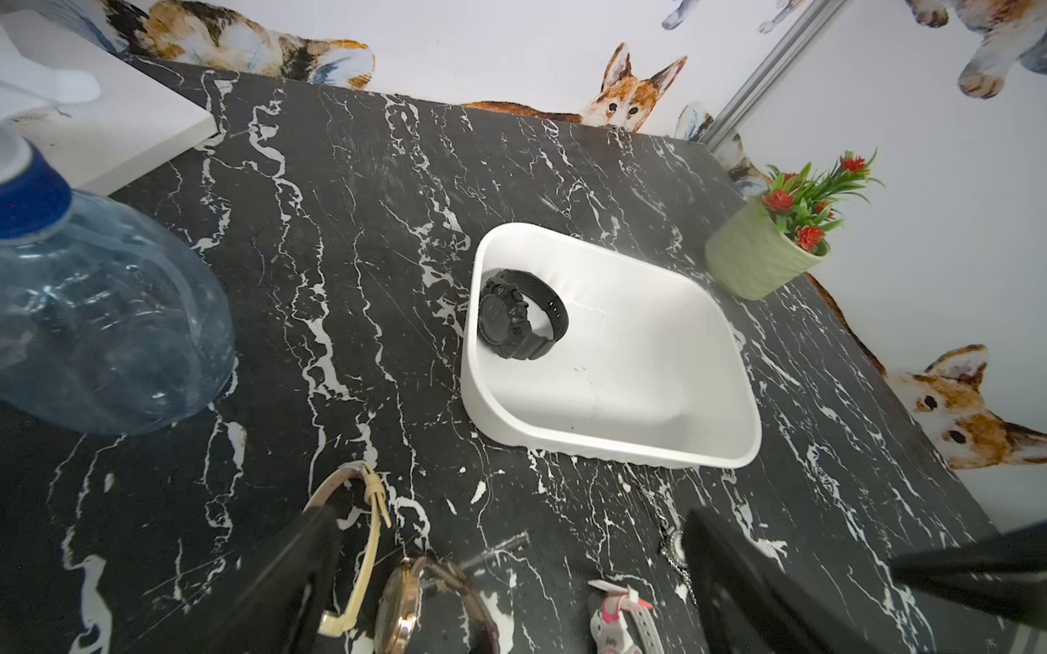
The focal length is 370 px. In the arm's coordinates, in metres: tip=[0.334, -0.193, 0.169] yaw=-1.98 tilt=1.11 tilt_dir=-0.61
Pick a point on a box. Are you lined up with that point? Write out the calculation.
Box: pixel (623, 362)
Going straight down, the gripper lands at: (425, 557)
Offset right in the picture ≈ 0.171 m
Offset up in the picture ≈ 0.153 m
Picture right, in the arm's axes = (cos(yaw), sin(yaw)) = (cos(-1.98), sin(-1.98)) = (-0.398, -0.917)
Picture up, in the arm's axes = (-sin(yaw), cos(yaw)) = (0.917, -0.398)
Move = offset right · picture right + offset up · picture up = 0.171 · (-0.398, -0.917) + 0.153 · (0.917, -0.398) = (0.072, -0.218) m
New position = tip + move = (0.334, -0.193) + (0.072, -0.218) = (0.406, -0.411) m
Distance to move = √(0.072² + (-0.218)²) = 0.230 m
Lined up (within 0.02 m)? 0.230 ≥ 0.02, so no
